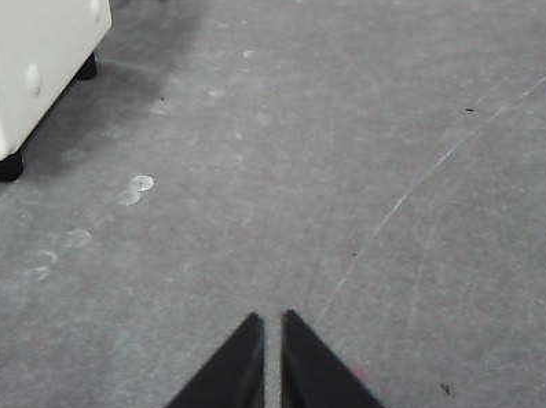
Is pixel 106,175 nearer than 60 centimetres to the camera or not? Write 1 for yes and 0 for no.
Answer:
1
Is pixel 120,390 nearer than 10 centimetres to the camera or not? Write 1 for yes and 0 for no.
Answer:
0
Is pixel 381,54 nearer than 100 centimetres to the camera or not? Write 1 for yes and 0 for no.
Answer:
1
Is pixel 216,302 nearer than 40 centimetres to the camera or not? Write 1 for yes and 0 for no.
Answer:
1
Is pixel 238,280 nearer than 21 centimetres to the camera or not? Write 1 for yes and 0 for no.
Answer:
0
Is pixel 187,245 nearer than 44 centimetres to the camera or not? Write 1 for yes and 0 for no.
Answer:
1
